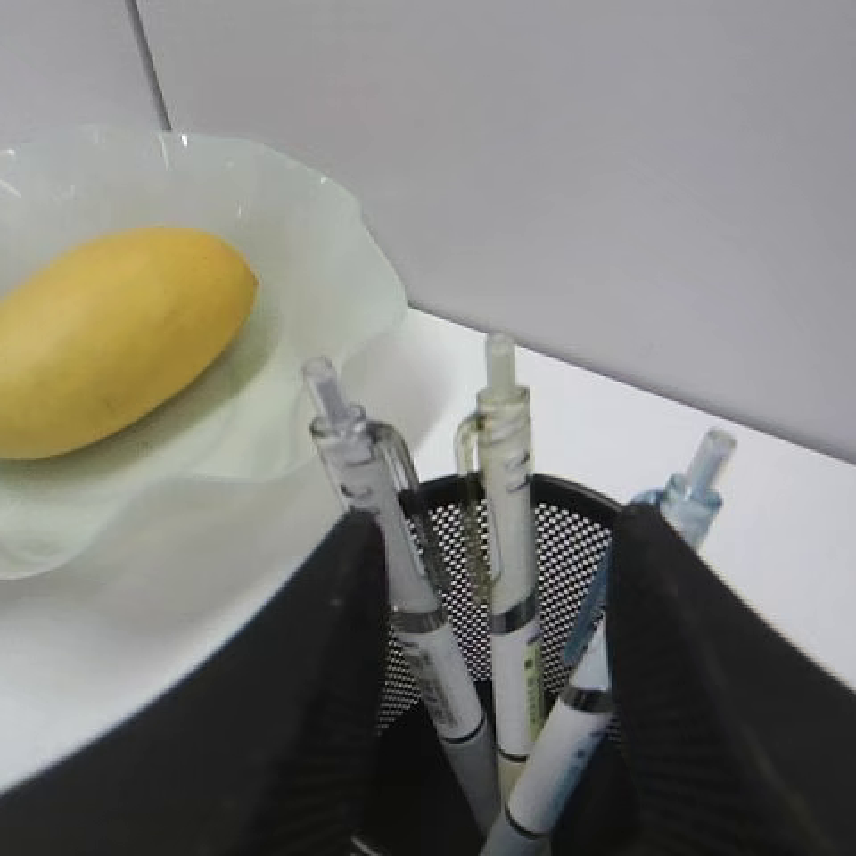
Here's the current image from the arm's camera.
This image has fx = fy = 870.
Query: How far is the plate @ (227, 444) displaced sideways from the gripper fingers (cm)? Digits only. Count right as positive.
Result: -10
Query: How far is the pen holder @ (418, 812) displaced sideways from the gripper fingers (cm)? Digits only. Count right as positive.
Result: -2
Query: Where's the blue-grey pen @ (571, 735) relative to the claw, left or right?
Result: right
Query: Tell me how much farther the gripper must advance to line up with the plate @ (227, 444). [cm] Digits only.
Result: 18
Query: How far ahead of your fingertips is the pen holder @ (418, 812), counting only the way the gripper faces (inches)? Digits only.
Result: 2
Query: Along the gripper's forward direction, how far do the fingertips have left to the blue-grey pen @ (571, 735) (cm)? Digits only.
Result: 2
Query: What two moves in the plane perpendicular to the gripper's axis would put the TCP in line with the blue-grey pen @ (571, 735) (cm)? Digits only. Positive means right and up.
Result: [1, -5]
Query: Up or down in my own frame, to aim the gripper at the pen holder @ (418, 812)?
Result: down
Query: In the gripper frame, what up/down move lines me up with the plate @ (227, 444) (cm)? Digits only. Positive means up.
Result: -7
